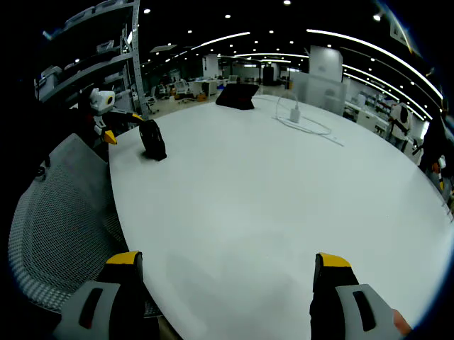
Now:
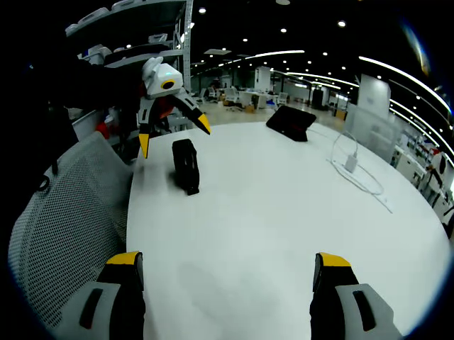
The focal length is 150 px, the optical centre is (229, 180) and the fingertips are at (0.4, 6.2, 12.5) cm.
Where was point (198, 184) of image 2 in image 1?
[164, 151]
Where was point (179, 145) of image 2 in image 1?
[145, 125]
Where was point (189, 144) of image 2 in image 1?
[152, 122]
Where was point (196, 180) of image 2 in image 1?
[162, 148]
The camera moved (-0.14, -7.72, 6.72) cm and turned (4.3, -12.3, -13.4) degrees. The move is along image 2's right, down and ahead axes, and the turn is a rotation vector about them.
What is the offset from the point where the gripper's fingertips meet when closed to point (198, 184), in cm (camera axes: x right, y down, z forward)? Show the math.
Same point in image 1: (164, 151)
Lens distortion: too large to triangulate
Depth by eye ≈ 29.4 cm
Right of the camera = (x - centre x) · depth / focal length = (198 - 229) · 29.4 / 150 = -6.1 cm
Down from the camera = (y - centre y) · depth / focal length = (184 - 180) · 29.4 / 150 = 0.8 cm
Offset = (right, down, depth) - fingertips = (-6.1, 0.8, 29.4) - (0.4, 6.2, 12.5) = (-6.5, -5.4, 16.9) cm
Between the fingers? no
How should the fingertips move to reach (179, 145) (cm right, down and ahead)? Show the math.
Same point in image 1: (145, 125)
Lens distortion: too large to triangulate
Depth by eye ≈ 29.4 cm
Right of the camera ≈ -10.2 cm
Down from the camera ≈ -7.3 cm
Offset = (right, down, depth) - fingertips = (-10.2, -7.3, 29.4) - (0.4, 6.2, 12.5) = (-10.6, -13.5, 16.9) cm
Between the fingers? no
